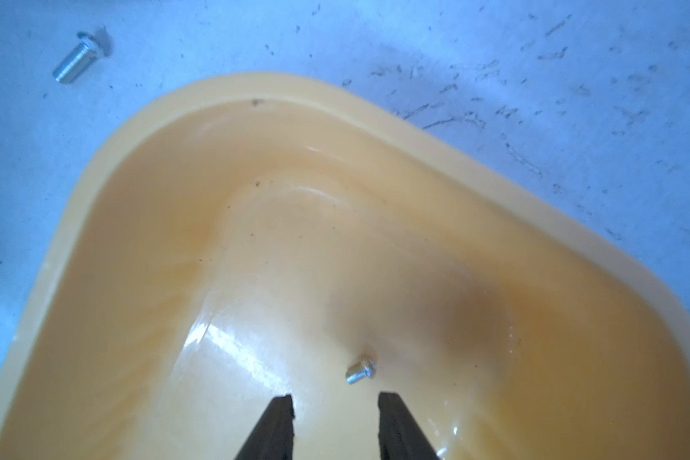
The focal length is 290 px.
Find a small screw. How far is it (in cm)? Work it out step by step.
Pixel: (82, 55)
Edges: (63, 83), (92, 38)
Size in pixels = sqrt((92 - 63)^2 + (83 - 38)^2) = 54 px
True size: about 2.3 cm
Depth = focal length * true size / size in pixels = 290 * 2.3 / 54 = 12.4 cm
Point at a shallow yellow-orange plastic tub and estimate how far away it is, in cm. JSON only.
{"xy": [279, 237], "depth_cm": 13.0}
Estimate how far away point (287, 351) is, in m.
0.14
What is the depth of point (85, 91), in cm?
12.6
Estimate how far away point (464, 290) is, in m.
0.13
